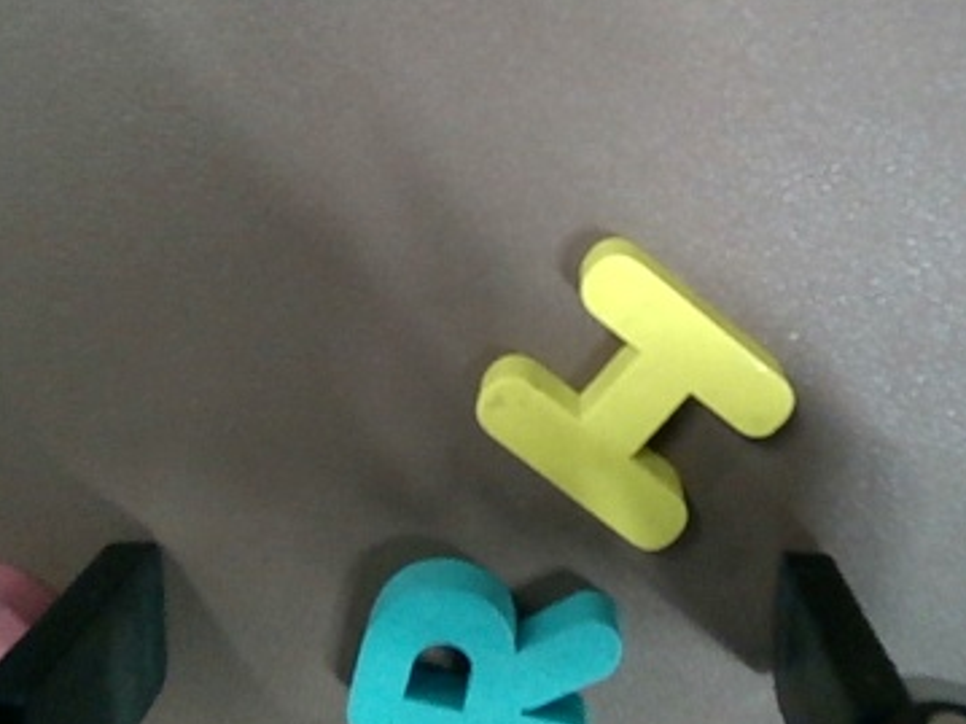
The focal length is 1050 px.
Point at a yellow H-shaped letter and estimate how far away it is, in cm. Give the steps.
Position in the image: (579, 440)
Endpoints: (558, 486), (711, 308)
Size in the image = sqrt((711 - 558)^2 + (486 - 308)^2) = 235 px
Actual size ≈ 3.0 cm
Distance = focal length * actual size / size in the image = 1050 * 3.0 / 235 = 13.4 cm
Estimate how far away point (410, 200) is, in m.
0.13
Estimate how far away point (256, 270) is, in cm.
13.5
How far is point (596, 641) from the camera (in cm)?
13.7
